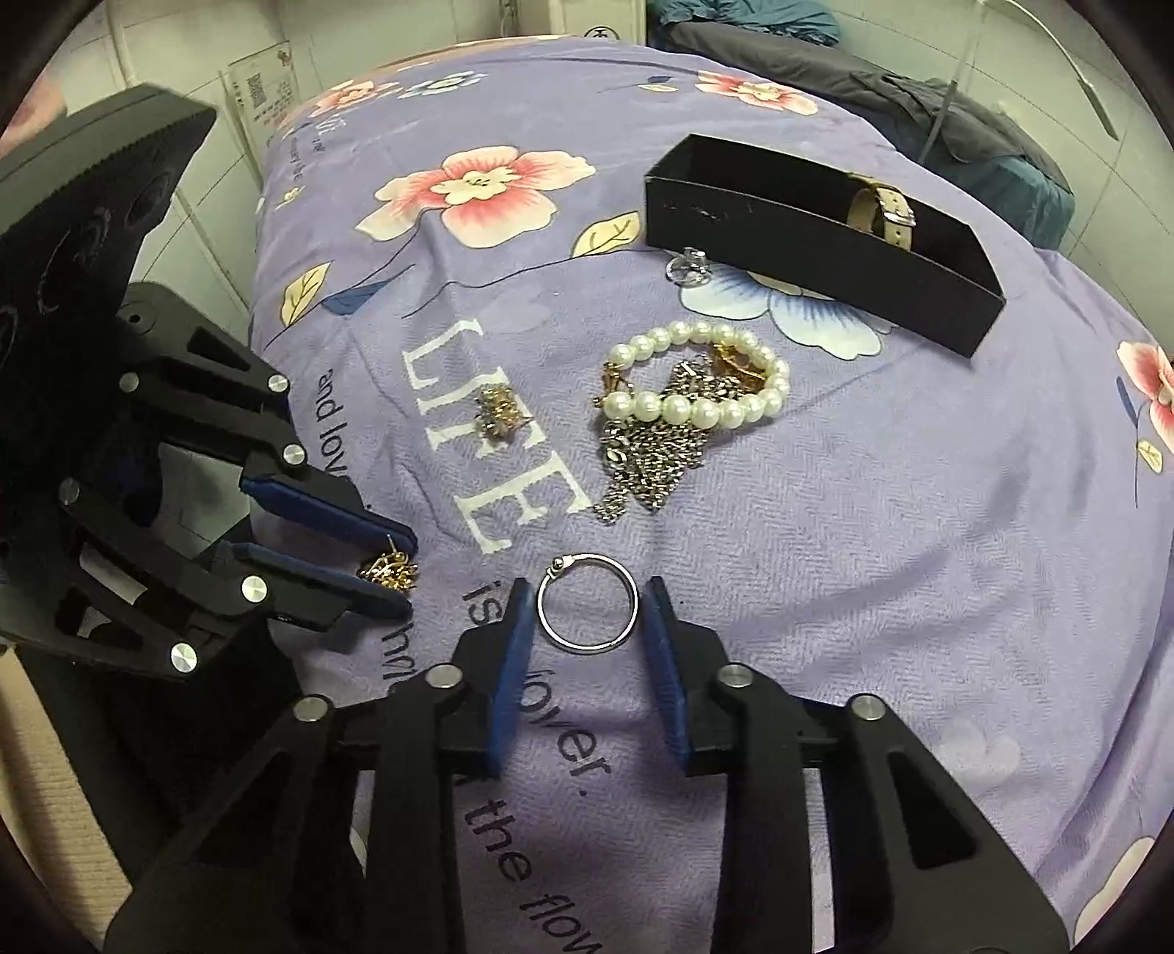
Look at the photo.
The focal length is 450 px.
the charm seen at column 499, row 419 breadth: 17 millimeters.
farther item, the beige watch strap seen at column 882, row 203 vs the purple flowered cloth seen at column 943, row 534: The beige watch strap.
